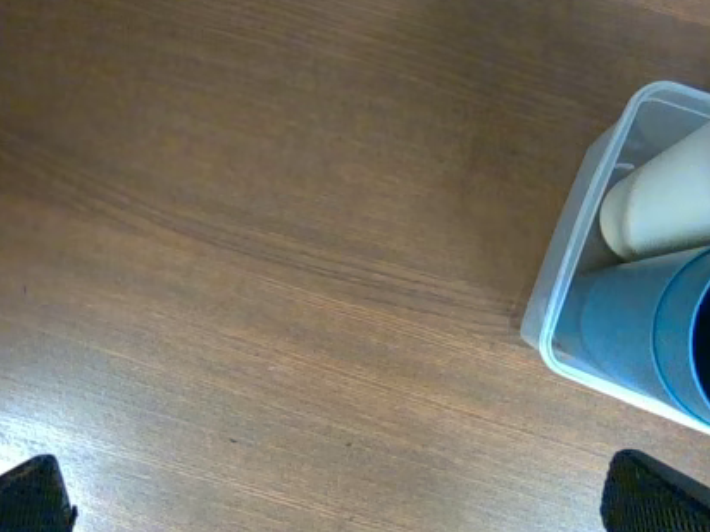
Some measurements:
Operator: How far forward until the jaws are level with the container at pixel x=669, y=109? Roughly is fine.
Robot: 27 cm
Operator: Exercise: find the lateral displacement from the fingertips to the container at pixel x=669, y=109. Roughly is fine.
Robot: right 19 cm
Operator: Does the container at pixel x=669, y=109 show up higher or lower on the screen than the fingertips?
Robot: higher
